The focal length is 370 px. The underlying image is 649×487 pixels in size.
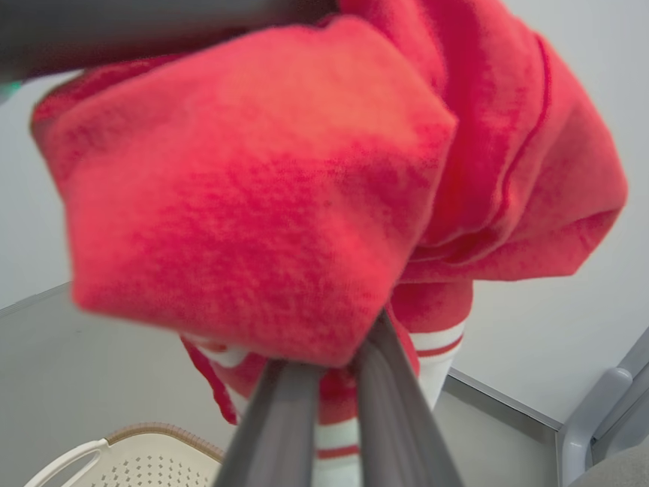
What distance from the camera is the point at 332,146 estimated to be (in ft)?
0.209

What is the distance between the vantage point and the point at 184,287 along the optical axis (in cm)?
6.1

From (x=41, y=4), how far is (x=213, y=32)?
0.031 m

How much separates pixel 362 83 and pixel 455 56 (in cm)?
2.4

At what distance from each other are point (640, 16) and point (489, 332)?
1.709ft

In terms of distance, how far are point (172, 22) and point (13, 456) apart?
703 mm

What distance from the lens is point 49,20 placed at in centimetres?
6.4

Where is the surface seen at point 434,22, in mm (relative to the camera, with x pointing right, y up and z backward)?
(23, 47, -76)

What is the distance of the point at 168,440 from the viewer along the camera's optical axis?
442mm

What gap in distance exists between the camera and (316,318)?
0.219ft

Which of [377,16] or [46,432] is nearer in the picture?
[377,16]

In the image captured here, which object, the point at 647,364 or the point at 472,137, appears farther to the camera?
the point at 647,364

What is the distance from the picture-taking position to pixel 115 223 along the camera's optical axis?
0.061 metres

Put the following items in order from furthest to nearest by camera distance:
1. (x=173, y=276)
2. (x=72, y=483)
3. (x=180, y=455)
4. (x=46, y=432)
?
(x=46, y=432) > (x=180, y=455) > (x=72, y=483) > (x=173, y=276)

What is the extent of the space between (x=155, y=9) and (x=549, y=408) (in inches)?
32.58

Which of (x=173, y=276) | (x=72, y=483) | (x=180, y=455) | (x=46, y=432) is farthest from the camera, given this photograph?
(x=46, y=432)

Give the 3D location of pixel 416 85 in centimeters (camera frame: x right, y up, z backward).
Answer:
(1.8, 3.1, -7.1)

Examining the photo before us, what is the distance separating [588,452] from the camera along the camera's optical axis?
0.628 meters

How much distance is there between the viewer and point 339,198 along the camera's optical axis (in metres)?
0.065

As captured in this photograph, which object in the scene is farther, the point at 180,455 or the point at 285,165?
the point at 180,455

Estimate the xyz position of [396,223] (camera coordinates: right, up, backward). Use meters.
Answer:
(0.014, 0.004, -0.072)

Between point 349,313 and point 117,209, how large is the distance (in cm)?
4.4

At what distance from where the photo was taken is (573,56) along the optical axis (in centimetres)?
49.2
